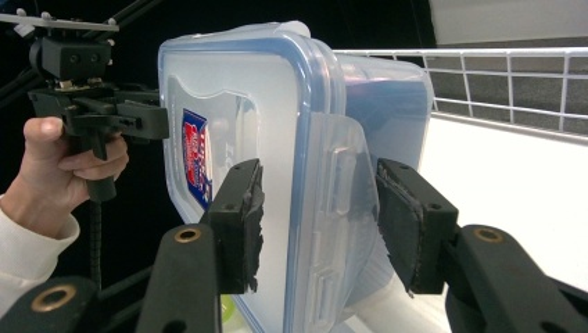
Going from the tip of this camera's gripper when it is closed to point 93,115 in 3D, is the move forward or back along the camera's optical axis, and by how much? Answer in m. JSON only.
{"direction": "forward", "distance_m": 0.119}

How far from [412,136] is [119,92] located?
0.266 m

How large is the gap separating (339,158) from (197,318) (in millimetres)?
58

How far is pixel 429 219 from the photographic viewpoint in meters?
0.071

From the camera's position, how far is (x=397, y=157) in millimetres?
118

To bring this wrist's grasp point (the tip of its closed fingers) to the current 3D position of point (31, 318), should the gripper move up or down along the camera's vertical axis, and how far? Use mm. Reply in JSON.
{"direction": "down", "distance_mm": 19}

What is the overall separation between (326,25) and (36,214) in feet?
4.574

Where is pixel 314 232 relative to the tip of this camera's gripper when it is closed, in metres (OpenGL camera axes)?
(-0.003, -0.014, 0.020)

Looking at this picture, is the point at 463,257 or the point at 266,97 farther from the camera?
the point at 266,97

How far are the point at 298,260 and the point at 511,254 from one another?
2.16 inches

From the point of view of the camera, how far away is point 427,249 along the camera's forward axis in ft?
0.238

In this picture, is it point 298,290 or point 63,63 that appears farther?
point 63,63

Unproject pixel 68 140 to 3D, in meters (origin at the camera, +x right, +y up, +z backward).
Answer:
(-0.209, 0.023, -0.278)

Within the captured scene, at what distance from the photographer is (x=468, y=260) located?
2.46 inches

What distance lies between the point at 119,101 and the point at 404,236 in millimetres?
282

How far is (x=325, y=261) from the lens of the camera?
3.79 inches

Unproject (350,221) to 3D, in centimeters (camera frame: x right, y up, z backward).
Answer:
(1.8, -1.8, -9.7)

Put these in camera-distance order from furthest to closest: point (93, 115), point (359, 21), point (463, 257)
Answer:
1. point (359, 21)
2. point (93, 115)
3. point (463, 257)

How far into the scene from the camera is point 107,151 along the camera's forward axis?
29.0cm

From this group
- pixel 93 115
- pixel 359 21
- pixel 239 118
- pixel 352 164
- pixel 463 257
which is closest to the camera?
pixel 463 257

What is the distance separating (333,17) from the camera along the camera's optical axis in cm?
143.0

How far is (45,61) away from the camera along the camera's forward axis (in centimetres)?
25.1

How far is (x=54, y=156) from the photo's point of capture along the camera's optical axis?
279mm

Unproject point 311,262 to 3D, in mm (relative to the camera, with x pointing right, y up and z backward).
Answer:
(6, -30, -95)

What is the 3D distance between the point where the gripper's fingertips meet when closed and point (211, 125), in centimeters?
9.8

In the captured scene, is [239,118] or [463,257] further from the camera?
[239,118]

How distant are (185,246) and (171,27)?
1204 millimetres
